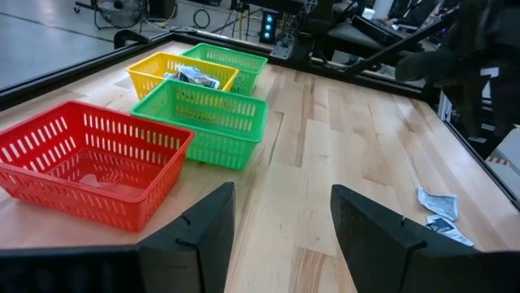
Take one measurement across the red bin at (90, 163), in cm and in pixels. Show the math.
Actual size ≈ 12.2 cm
Edges: (75, 215), (103, 108)
Size in pixels = √((103 - 75)² + (215 - 108)²) = 111 px
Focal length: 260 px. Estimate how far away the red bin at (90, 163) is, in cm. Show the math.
Depth = focal length × actual size / size in pixels = 260 × 12.2 / 111 = 28.6 cm
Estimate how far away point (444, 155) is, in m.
0.479
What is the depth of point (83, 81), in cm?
47.6
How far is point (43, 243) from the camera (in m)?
0.229
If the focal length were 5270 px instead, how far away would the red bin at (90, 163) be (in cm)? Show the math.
Depth = focal length × actual size / size in pixels = 5270 × 12.2 / 111 = 579.2 cm
